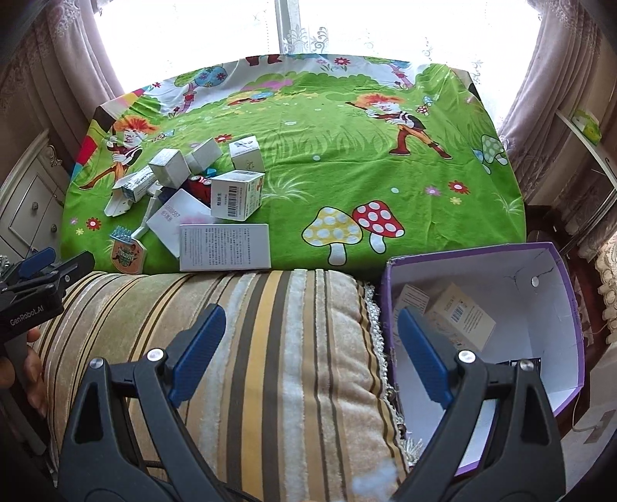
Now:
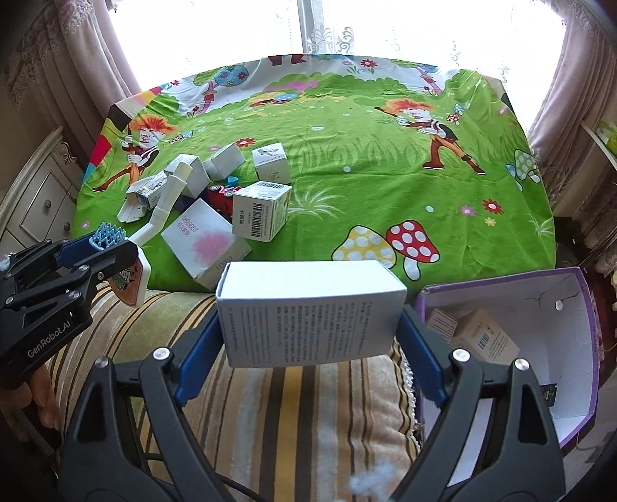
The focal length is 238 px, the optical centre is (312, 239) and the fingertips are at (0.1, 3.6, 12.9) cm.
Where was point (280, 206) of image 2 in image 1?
[254, 189]
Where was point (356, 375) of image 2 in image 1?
[320, 332]
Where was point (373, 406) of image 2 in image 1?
[339, 363]
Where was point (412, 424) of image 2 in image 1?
[384, 387]
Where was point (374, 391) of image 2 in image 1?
[340, 349]
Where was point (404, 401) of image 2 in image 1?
[374, 363]
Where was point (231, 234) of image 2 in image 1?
[210, 216]
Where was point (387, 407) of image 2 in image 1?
[354, 365]
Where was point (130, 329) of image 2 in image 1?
[115, 304]
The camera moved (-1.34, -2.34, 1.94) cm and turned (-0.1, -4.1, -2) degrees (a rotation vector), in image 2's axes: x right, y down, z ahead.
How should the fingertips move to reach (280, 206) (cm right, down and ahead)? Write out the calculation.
Same point in image 1: (254, 189)
Lens distortion: too large to triangulate
Estimated depth ≈ 22.4 cm
Right of the camera = (x - centre x) * depth / focal length = (280 - 312) * 22.4 / 238 = -3.0 cm
Down from the camera = (y - centre y) * depth / focal length = (206 - 239) * 22.4 / 238 = -3.1 cm
From the fingertips = (right, down, depth) - fingertips = (-3.0, -3.1, 22.4) - (0.1, 3.6, 12.9) = (-3.1, -6.7, 9.5) cm
Would closing now pinch that exact spot? no
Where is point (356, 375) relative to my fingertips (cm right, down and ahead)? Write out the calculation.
Same point in image 1: (320, 332)
Lens distortion: too large to triangulate
Estimated depth ≈ 13.1 cm
Right of the camera ≈ 2.8 cm
Down from the camera ≈ 8.5 cm
From the fingertips = (right, down, depth) - fingertips = (2.8, 8.5, 13.1) - (0.1, 3.6, 12.9) = (2.7, 4.9, 0.2) cm
Would closing now pinch that exact spot? no
